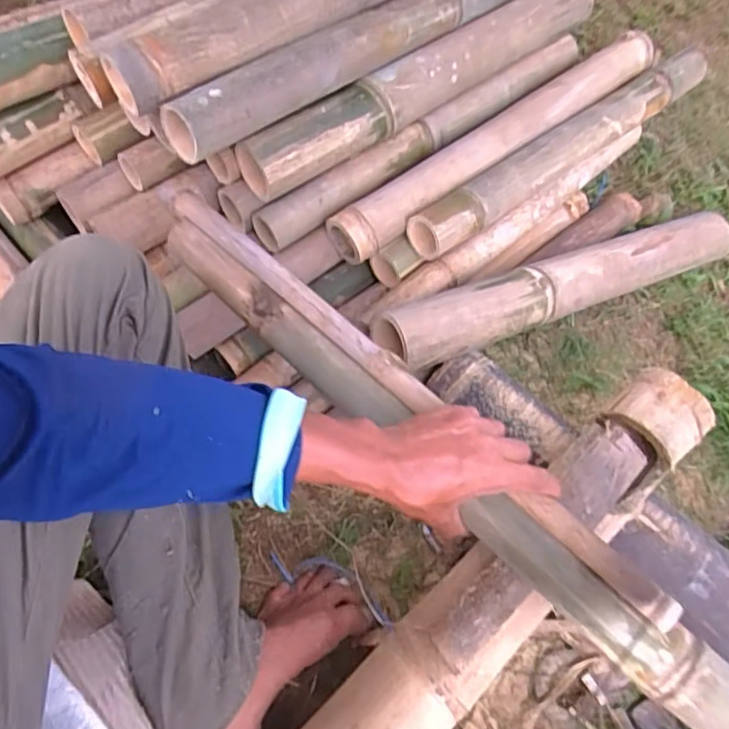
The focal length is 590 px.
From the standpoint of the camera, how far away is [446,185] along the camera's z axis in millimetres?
767

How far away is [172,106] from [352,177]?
24.0cm

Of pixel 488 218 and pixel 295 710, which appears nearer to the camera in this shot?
pixel 295 710

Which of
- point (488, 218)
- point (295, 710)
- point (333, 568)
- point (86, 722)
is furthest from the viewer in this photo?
point (488, 218)

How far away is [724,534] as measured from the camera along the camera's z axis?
70.5 centimetres

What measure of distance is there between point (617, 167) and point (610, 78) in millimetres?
163

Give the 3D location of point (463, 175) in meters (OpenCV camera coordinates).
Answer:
(0.131, -0.250, 0.778)

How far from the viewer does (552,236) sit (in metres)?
0.890

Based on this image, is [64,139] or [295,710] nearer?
[295,710]

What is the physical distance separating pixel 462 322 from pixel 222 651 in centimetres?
41.0

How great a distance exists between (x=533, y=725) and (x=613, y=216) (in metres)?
0.685

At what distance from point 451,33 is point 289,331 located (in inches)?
19.96

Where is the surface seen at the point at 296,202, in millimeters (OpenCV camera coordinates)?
(-87, -207, 749)

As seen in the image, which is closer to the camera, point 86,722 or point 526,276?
point 86,722

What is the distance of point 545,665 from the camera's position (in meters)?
0.613

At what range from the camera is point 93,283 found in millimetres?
504

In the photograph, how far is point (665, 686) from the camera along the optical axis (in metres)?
0.443

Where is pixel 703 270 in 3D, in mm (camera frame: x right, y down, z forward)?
(532, -147, 924)

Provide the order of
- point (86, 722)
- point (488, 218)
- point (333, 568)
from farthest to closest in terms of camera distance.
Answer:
point (488, 218)
point (333, 568)
point (86, 722)

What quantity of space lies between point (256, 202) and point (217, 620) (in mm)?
484

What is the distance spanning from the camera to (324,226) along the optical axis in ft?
2.515

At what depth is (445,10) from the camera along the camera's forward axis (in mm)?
779

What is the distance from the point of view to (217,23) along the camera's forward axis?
0.630 m
